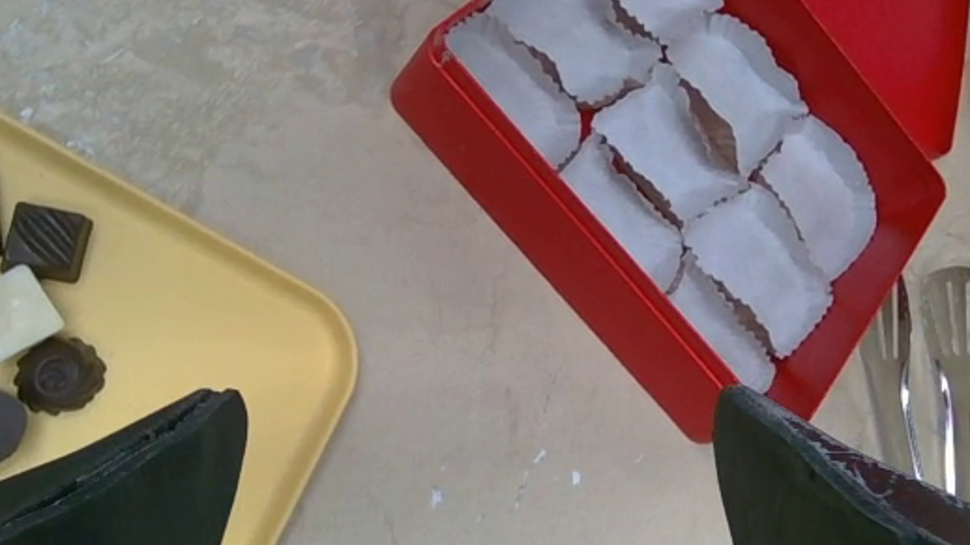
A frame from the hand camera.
Pretend the robot grabs the red box at (x=519, y=188) and brings it to the yellow tray at (x=193, y=317). Does the gripper carry it left or right in the frame?
=> left
Moving the red box at (x=519, y=188) toward the yellow tray at (x=193, y=317): up or down, as seen in the picture?
=> down
Say the robot moves its gripper 9 cm forward in the direction it's pointing. Would the fingertips end up past where they'd be level with the yellow tray at (x=193, y=317)? Write 1 for yes and 0 for no.
=> 0
